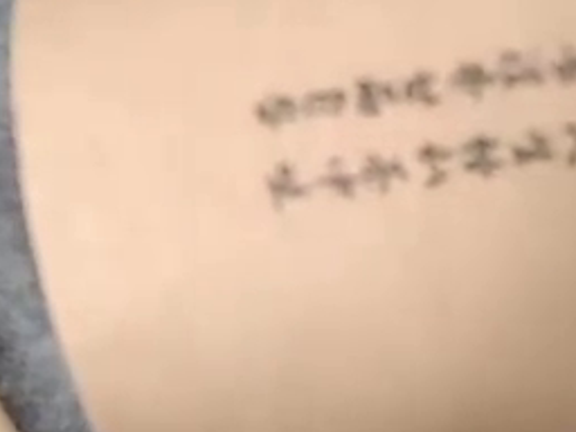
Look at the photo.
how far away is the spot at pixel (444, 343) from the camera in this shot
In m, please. I'd estimate 0.079 m.
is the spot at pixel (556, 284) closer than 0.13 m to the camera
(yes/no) yes
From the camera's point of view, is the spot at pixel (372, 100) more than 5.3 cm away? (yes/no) yes
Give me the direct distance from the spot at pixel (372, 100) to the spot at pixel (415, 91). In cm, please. About 0.3 cm apart.
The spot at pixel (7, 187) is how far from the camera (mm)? 128 mm or so.
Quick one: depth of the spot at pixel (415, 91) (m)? 0.077 m or so.
